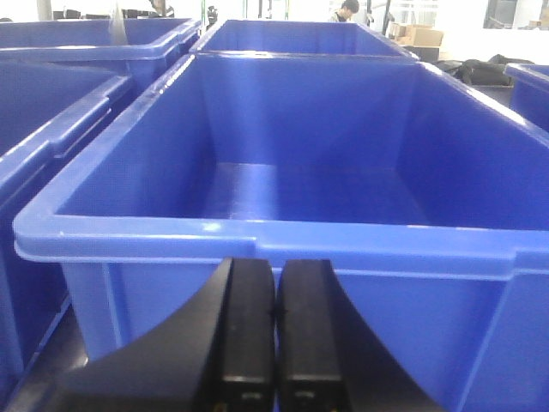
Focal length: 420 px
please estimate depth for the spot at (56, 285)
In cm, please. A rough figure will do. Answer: 33 centimeters
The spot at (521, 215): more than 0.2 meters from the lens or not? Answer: yes
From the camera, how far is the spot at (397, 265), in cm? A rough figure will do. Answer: 20 centimeters
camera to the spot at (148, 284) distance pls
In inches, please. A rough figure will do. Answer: 9 inches
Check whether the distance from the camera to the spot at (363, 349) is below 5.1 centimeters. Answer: no
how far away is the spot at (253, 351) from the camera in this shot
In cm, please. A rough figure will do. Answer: 8 centimeters
